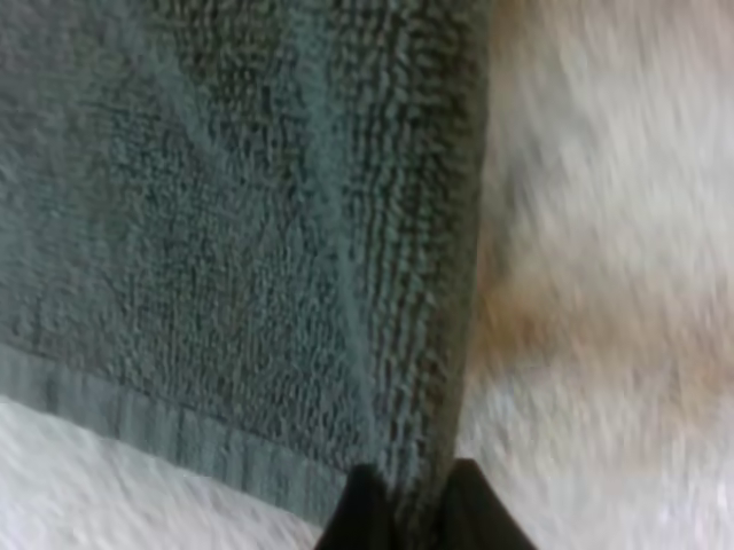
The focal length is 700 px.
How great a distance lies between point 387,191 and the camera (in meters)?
0.09

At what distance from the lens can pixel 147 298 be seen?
11.3 cm

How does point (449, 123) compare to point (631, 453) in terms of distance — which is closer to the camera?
point (449, 123)

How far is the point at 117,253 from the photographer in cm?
11.2

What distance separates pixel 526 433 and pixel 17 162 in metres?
0.10

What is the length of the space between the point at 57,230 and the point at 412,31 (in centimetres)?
6.6

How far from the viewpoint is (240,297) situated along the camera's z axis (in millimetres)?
110

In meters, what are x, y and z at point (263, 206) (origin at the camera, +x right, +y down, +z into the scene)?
(-0.018, -0.012, 0.103)

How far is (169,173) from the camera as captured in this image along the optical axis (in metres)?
0.11

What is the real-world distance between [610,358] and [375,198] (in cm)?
5.4

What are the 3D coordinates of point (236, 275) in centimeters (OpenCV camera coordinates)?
(-2.3, -0.2, 10.9)

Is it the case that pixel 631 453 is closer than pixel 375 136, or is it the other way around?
pixel 375 136

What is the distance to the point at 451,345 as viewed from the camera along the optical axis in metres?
0.10

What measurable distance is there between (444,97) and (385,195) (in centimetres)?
1.4

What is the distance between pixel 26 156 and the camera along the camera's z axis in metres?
0.11

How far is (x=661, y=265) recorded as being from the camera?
112 mm

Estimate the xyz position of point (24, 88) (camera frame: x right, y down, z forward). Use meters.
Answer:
(-0.054, -0.030, 0.107)

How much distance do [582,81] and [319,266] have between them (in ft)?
0.15

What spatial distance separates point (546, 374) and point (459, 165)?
48 millimetres

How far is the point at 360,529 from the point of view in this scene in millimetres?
72

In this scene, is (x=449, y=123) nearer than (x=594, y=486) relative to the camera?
Yes
